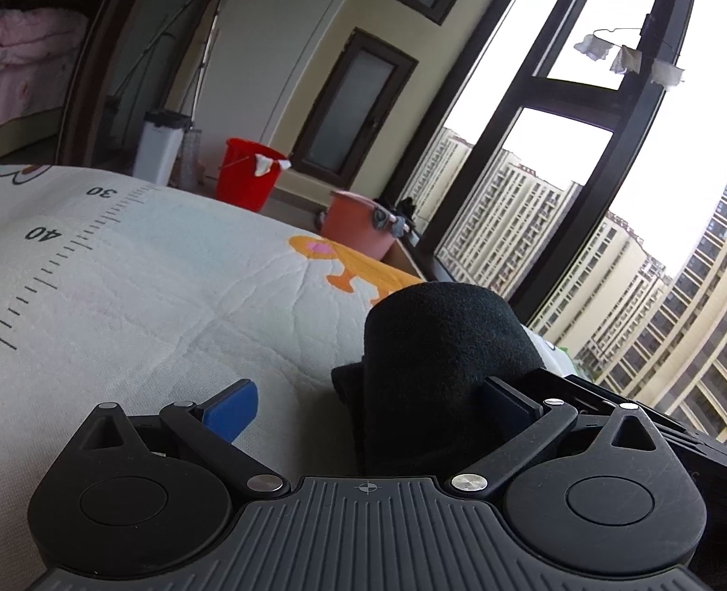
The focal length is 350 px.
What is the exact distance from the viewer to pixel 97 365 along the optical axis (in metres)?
0.14

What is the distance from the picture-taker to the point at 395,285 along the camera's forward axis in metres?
0.41

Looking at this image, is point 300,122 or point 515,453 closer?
point 515,453

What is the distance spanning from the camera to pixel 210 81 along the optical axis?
5.037ft

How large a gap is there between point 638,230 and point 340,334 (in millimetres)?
1007

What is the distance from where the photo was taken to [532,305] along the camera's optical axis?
1.02 meters

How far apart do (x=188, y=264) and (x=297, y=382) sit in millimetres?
130

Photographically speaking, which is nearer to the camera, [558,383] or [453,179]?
[558,383]

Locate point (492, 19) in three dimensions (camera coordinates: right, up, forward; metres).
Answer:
(0.829, 1.785, 1.588)

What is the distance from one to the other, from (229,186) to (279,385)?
5.310 ft

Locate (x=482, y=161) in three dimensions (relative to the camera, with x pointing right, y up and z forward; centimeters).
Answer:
(55.0, 61.8, 145.2)

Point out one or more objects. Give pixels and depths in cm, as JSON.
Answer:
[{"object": "black fleece garment", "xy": [439, 359], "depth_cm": 14.5}, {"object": "white printed play mat", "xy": [156, 294], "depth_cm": 20.2}]

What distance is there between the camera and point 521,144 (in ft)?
4.29

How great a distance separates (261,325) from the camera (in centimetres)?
23.5

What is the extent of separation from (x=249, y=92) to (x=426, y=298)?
2.00 metres

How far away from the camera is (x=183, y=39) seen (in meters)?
1.34

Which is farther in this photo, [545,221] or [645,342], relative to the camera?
[545,221]

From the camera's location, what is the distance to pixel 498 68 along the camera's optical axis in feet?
5.21
